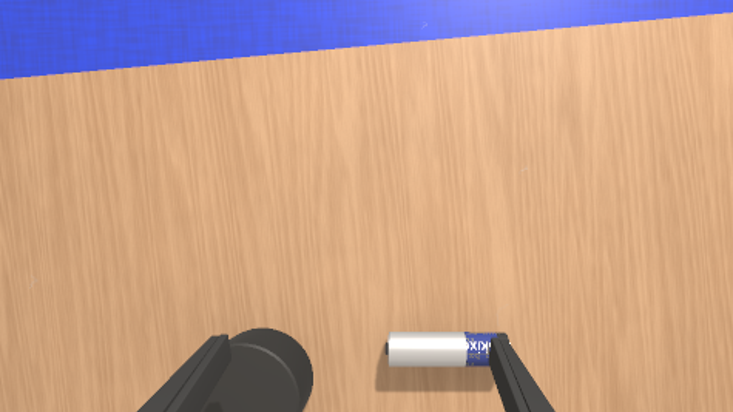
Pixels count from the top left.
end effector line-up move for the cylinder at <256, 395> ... Left by 0.041m; down by 0.030m.
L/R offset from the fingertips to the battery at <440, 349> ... Right by 0.030m.
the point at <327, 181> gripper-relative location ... Left by 0.018m; up by 0.039m; forward by 0.067m.
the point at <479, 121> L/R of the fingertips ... Right.
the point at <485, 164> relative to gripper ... Right by 0.050m; up by 0.046m; forward by 0.069m.
